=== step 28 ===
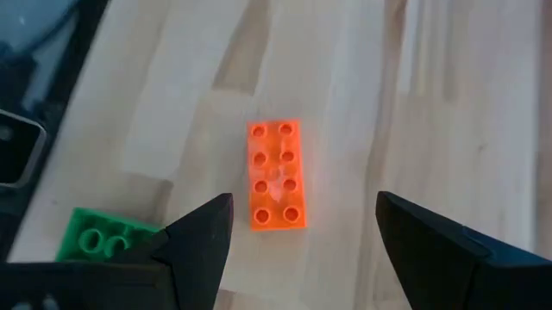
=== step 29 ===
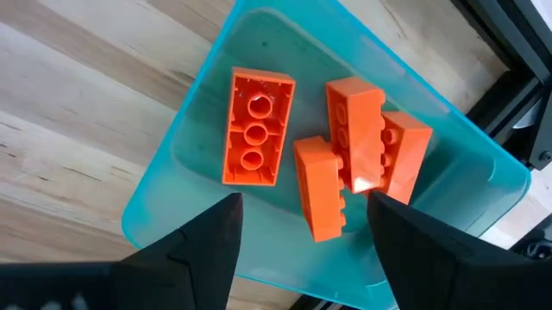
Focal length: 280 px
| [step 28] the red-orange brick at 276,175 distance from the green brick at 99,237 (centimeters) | 11 |
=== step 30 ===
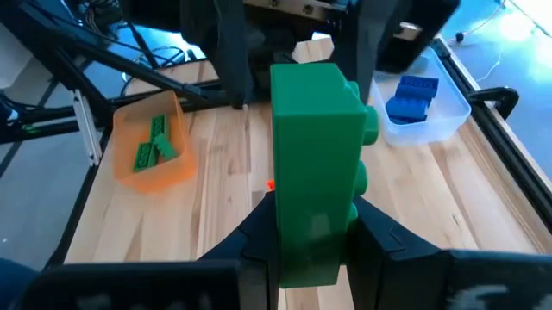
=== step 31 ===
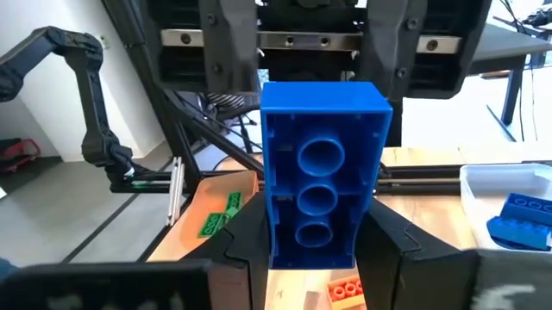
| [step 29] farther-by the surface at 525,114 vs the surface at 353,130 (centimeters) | 4 |
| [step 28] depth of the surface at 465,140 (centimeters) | 18 |
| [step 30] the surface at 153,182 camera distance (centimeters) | 48 |
